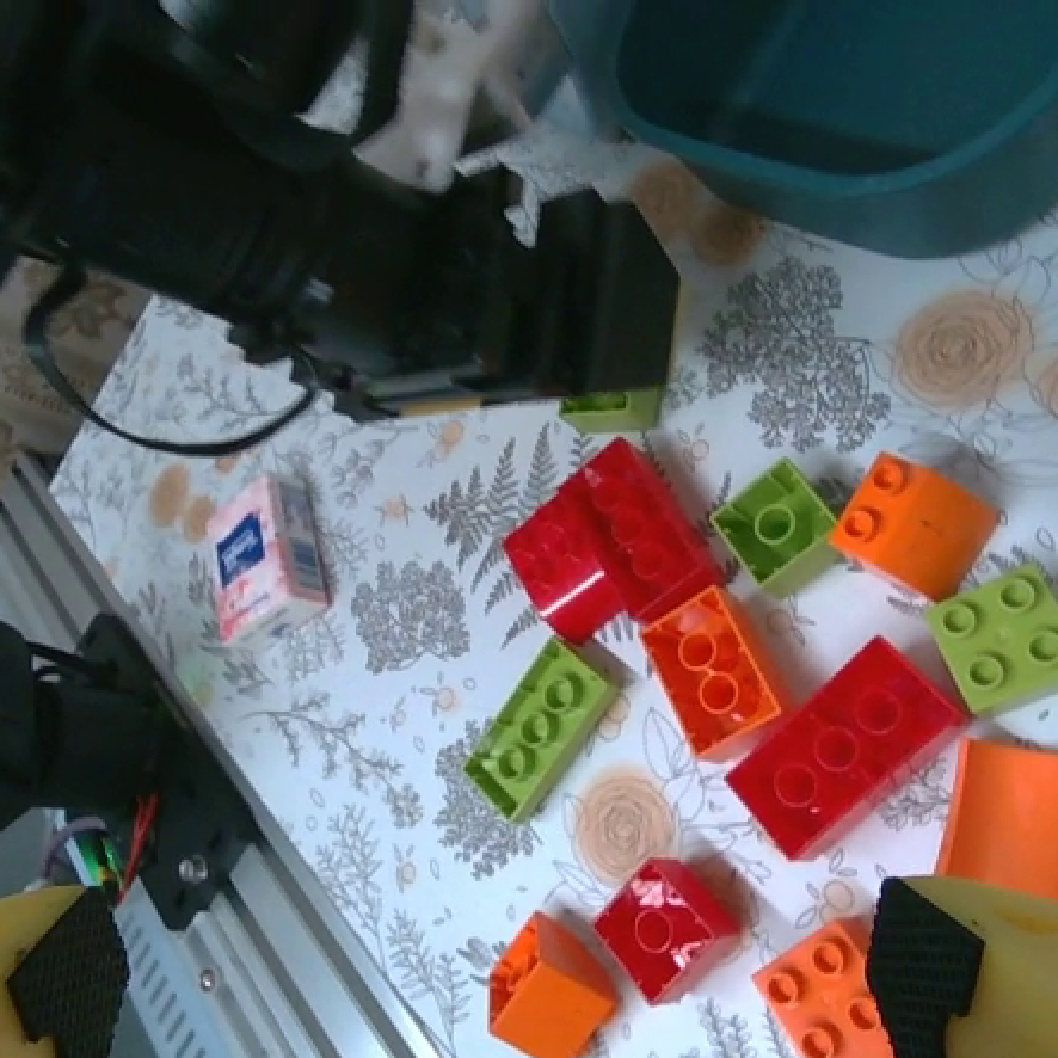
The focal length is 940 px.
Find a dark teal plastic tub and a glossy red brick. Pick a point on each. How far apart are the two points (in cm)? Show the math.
Dark teal plastic tub: at (913, 130), depth ≈ 32.1 cm
Glossy red brick: at (875, 717), depth ≈ 26.4 cm
Difference in the image plane ≈ 19.9 cm
Depth difference = 32.1 - 26.4 = 5.7 cm
Distance = √(difference in the image plane² + depth difference²) = √(19.9² + 5.7²) = 20.7 cm
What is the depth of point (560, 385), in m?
0.269
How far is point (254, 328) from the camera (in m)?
0.254
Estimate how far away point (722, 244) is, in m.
0.362
